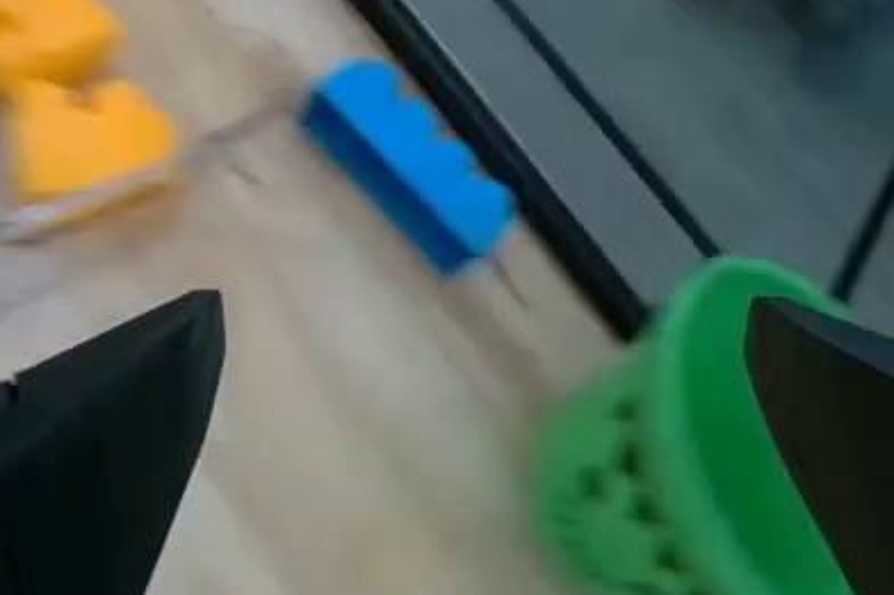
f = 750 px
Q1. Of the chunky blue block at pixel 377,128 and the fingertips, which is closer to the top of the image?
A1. the chunky blue block at pixel 377,128

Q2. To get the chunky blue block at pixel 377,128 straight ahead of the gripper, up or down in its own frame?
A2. down

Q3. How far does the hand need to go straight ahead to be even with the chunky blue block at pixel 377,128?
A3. roughly 29.7cm

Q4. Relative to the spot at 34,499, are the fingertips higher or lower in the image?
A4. higher

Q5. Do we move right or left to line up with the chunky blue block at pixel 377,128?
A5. left

